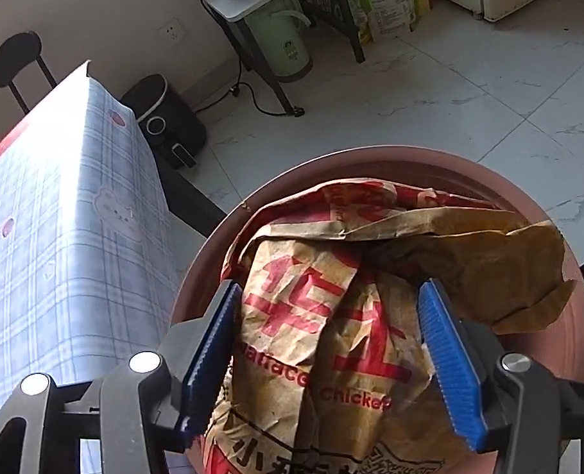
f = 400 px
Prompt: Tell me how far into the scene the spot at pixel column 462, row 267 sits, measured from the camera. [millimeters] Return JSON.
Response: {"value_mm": 127}

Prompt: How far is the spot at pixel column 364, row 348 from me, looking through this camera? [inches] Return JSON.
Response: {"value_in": 4.0}

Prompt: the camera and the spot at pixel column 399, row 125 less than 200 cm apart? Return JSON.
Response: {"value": true}

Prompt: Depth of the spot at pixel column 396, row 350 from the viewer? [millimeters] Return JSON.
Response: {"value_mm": 103}

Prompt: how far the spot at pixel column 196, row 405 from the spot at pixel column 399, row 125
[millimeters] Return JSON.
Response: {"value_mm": 1141}

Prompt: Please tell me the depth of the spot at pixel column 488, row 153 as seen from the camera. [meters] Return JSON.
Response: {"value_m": 0.957}

